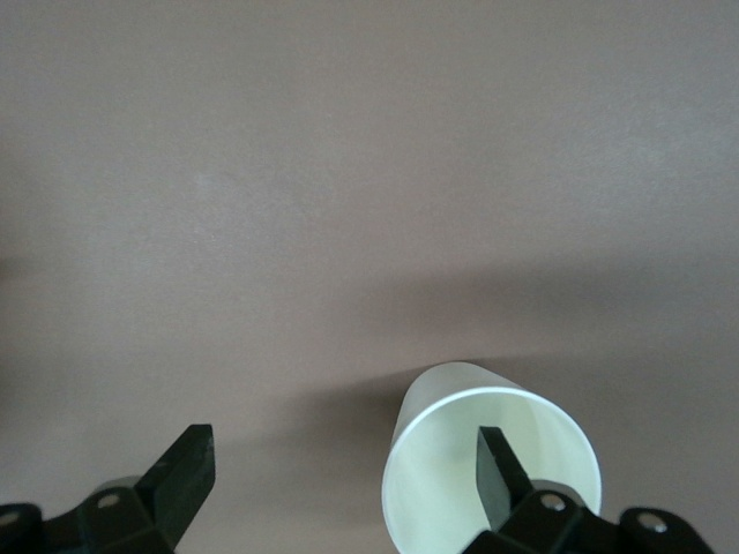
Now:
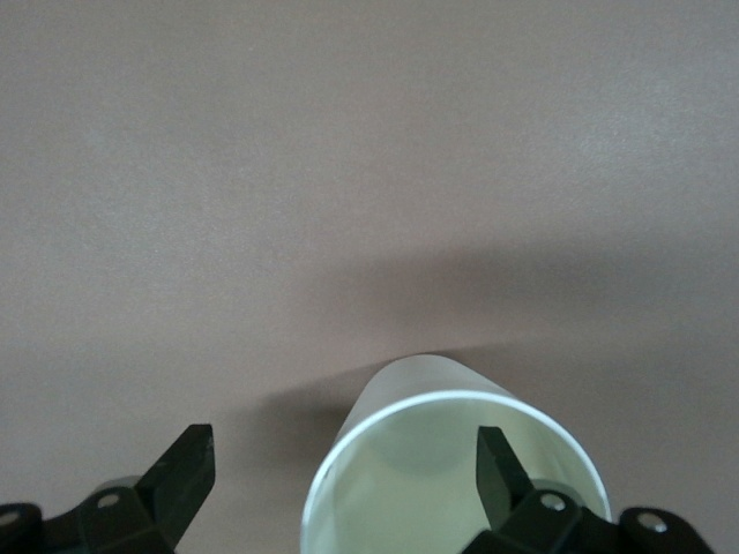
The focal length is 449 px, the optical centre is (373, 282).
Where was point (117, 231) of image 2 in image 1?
[215, 255]
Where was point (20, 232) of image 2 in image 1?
[138, 253]
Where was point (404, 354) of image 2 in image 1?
[441, 361]
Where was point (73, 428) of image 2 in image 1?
[171, 411]
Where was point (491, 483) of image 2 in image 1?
on the gripper
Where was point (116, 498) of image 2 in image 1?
on the gripper
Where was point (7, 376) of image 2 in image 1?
[122, 367]
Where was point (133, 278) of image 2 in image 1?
[226, 293]
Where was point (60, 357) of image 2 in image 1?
[164, 353]
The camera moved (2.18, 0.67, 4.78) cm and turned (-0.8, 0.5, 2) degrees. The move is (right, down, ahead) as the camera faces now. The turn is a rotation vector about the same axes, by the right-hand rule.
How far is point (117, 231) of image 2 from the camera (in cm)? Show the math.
Match in image 1: (215, 255)
Lens distortion: small
Corrected for the turn = (215, 255) rotated by (0.8, -0.5, -2) degrees = (209, 254)
Shift in x = 209 - 117 = 92 px
Pixels from centre = 209 - 373 = -164 px
Depth = (focal length * move right - pixels from centre * move ahead) / shift = (449 * 2.18 - (-164) * 4.78) / 92 = (978.82 - (-783.92)) / 92 = 1762.74 / 92 = 19.2 cm
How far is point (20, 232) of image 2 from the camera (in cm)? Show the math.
Match in image 1: (138, 253)
Lens distortion: small
Corrected for the turn = (138, 253) rotated by (0.8, -0.5, -2) degrees = (132, 255)
Shift in x = 132 - 20 = 112 px
Pixels from centre = 132 - 373 = -241 px
Depth = (focal length * move right - pixels from centre * move ahead) / shift = (449 * 2.18 - (-241) * 4.78) / 112 = (978.82 - (-1151.98)) / 112 = 2130.8 / 112 = 19.0 cm
